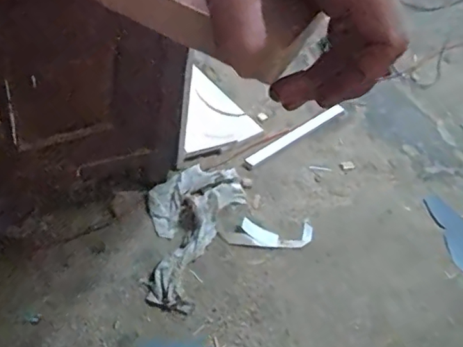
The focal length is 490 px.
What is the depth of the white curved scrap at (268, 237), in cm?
121.1
